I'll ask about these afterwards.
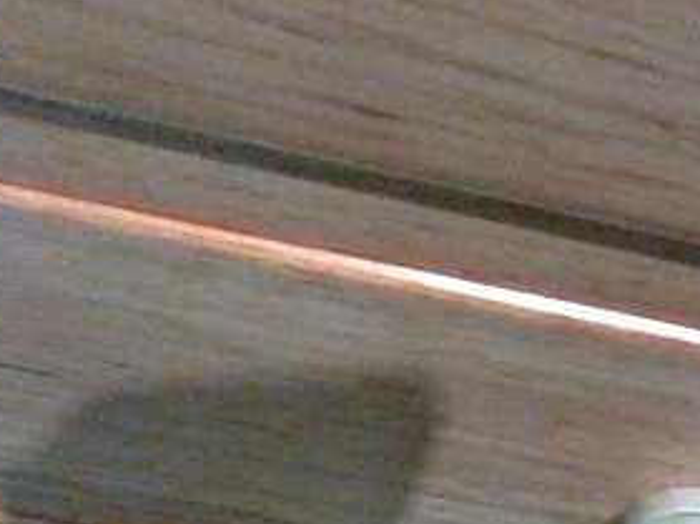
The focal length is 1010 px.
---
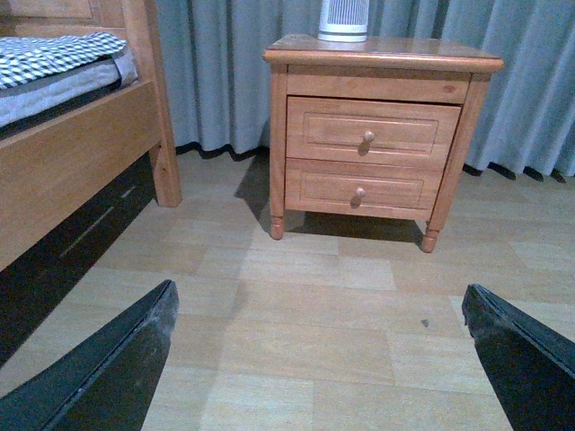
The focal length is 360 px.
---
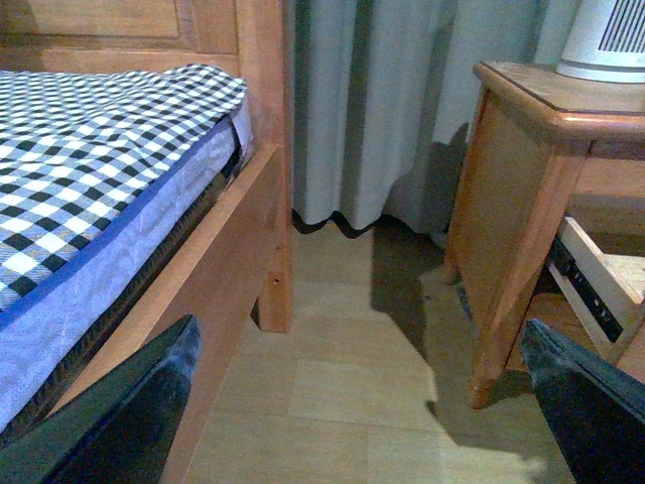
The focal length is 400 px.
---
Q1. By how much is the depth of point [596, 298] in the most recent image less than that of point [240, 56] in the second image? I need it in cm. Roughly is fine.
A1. 72

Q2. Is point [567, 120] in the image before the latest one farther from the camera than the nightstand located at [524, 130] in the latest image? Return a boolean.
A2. true

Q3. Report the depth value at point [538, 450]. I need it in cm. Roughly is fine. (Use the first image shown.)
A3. 9

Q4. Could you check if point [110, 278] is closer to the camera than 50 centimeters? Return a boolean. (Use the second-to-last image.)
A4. false

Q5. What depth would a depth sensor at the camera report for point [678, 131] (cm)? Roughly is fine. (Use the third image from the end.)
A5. 6

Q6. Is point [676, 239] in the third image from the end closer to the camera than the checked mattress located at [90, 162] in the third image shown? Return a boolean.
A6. true

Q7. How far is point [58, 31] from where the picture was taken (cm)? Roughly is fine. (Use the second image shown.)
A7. 81

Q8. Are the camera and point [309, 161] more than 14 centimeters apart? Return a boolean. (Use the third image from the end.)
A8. false

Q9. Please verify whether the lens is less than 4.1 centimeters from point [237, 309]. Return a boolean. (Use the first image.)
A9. false

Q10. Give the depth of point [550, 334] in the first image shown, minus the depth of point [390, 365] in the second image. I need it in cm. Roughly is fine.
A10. -57

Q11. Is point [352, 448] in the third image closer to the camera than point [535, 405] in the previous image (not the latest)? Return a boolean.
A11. false

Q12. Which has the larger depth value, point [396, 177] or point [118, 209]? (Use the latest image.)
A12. point [396, 177]

